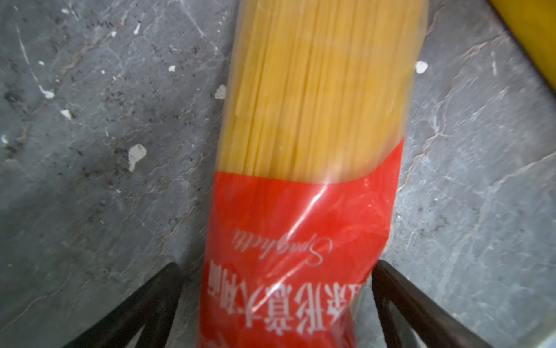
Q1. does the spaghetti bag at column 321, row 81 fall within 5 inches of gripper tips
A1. yes

